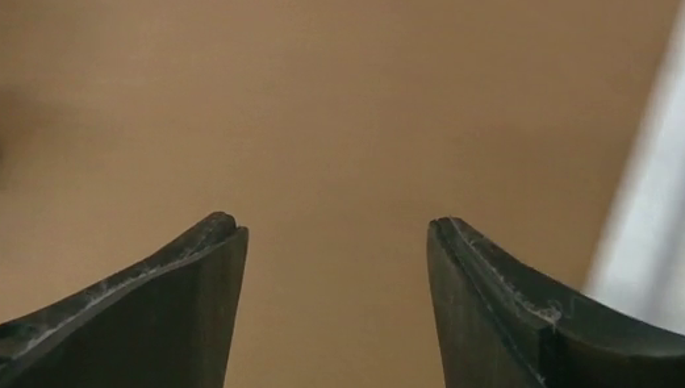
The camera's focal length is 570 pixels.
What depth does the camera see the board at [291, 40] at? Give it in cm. 27.2 centimetres or so.
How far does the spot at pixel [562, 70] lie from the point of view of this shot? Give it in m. The spot at pixel [562, 70] sits about 0.246 metres away.
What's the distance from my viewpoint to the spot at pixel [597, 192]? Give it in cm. Somewhere near 24.4 centimetres.
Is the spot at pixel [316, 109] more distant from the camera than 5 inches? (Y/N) Y
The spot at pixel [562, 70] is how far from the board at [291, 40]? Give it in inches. Roughly 4.9 inches in a straight line.
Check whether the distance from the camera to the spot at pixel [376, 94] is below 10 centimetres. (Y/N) N
